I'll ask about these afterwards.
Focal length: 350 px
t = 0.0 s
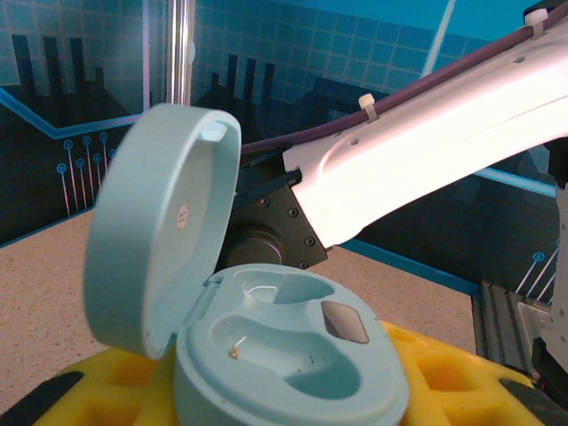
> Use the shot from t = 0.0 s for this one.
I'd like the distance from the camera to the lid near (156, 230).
4 cm
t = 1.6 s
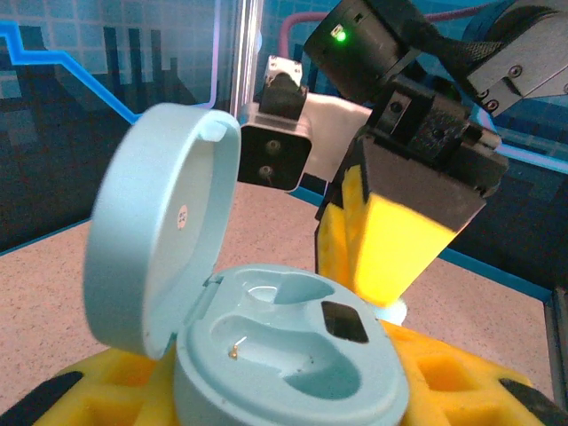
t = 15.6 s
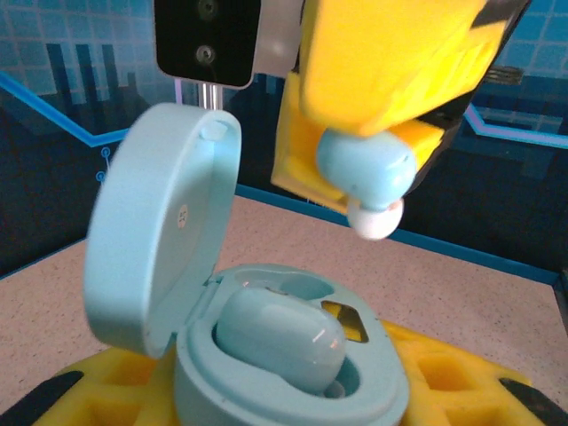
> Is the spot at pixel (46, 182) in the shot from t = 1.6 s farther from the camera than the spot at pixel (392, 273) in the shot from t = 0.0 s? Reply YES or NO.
NO
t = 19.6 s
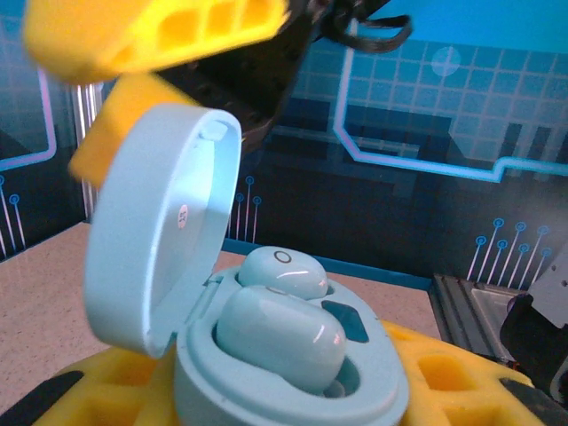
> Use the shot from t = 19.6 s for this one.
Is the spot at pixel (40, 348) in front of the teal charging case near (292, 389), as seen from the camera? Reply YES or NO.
NO
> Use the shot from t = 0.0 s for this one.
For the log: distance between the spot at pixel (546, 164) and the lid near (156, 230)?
68 cm
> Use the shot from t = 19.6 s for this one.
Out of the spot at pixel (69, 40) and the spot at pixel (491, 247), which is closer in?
The spot at pixel (69, 40)
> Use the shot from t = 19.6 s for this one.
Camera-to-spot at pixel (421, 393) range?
5 cm
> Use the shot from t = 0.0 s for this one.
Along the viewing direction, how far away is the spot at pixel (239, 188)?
21 cm
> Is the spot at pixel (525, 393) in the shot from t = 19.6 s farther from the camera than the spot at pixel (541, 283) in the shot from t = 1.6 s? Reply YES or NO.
NO
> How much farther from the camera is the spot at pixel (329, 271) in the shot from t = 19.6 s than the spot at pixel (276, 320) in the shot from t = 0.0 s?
60 cm
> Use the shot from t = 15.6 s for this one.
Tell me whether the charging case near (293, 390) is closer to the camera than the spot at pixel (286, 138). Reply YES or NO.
YES
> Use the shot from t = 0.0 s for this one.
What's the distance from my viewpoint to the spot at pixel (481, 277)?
67 cm
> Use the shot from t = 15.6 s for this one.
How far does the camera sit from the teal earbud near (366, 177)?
7 cm
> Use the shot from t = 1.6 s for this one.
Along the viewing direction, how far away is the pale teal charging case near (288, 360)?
6 cm
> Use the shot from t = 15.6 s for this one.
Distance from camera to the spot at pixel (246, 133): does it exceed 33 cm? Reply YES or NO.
YES
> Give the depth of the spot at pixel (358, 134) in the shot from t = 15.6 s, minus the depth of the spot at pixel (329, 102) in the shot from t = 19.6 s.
-54 cm
